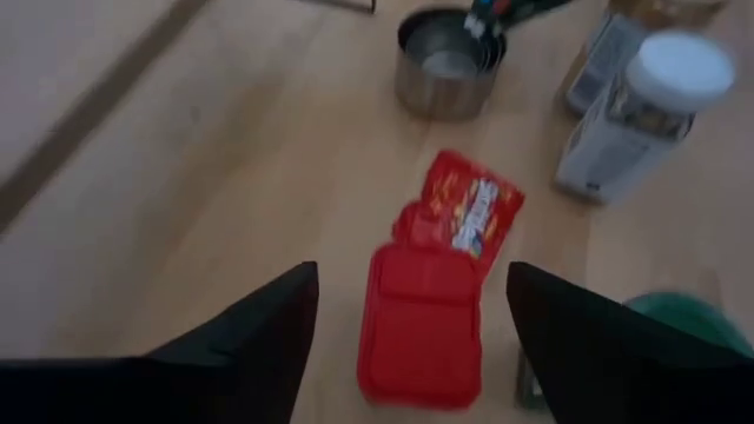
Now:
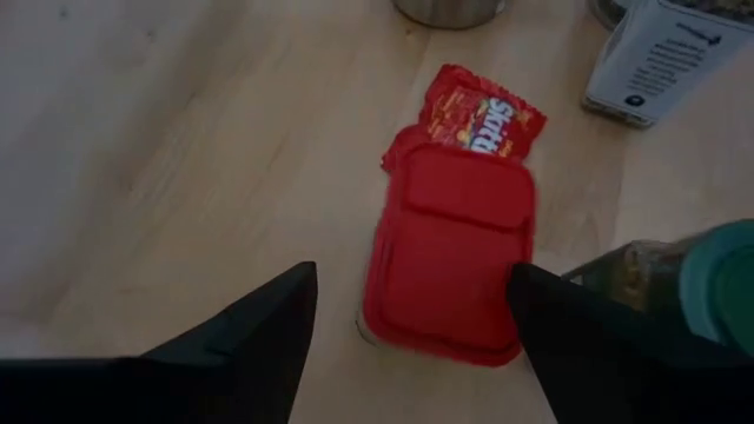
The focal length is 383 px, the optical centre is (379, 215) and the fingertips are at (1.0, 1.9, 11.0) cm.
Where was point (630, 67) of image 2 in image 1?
[588, 162]
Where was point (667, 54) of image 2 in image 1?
[614, 154]
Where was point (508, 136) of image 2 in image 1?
[494, 211]
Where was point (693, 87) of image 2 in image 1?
[635, 177]
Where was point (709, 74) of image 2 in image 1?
[646, 169]
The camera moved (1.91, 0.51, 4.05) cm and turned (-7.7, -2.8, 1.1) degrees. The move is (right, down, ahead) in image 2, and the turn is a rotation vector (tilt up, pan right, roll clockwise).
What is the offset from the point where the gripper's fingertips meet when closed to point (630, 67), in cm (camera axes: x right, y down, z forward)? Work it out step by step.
In image 1: (588, 162)
Lens distortion: small
Corrected for the turn = (588, 162) rotated by (7.7, 2.8, -1.1) degrees = (618, 101)
Disparity in y = 101 - 67 = 34 px
Pixels from centre = 101 - 215 = -114 px
Depth = (focal length · move down - pixels from centre · move ahead) / disparity = (383 · 0.51 - (-114) · 4.05) / 34 = (195.33 - (-461.7)) / 34 = 657.03 / 34 = 19.3 cm
Right of the camera ≈ 12.8 cm
Down from the camera ≈ -7.6 cm
Offset = (right, down, depth) - fingertips = (12.8, -7.6, 19.3) - (1.0, 1.9, 11.0) = (11.8, -9.5, 8.3) cm
Between the fingers? no
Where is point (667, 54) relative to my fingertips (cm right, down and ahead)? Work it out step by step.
In image 1: (614, 154)
Lens distortion: small
Corrected for the turn = (614, 154) rotated by (7.7, 2.8, -1.1) degrees = (647, 92)
Disparity in y = 92 - 54 = 38 px
Pixels from centre = 92 - 215 = -123 px
Depth = (focal length · move down - pixels from centre · move ahead) / disparity = (383 · 0.51 - (-123) · 4.05) / 38 = (195.33 - (-498.15)) / 38 = 693.48 / 38 = 18.2 cm
Right of the camera ≈ 13.9 cm
Down from the camera ≈ -7.8 cm
Offset = (right, down, depth) - fingertips = (13.9, -7.8, 18.2) - (1.0, 1.9, 11.0) = (12.9, -9.7, 7.2) cm
Between the fingers? no
